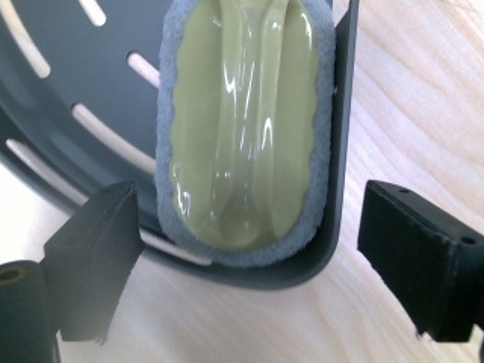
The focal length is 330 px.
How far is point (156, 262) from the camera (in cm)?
18.0
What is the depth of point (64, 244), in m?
0.066
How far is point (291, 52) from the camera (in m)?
0.131
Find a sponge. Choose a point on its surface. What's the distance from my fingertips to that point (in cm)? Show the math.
Where the fingertips would meet: pixel (246, 200), depth ≈ 11.2 cm
Sponge: pixel (248, 49), depth ≈ 12.6 cm
Ahead = object depth - fingertip depth = 12.6 - 11.2 = 1.4 cm
Right of the fingertips ≈ 0.2 cm
Down from the fingertips ≈ -5.7 cm
Total distance = √(ahead² + right² + down²) = √(1.4² + 0.2² + (-5.7)²) = 5.9 cm
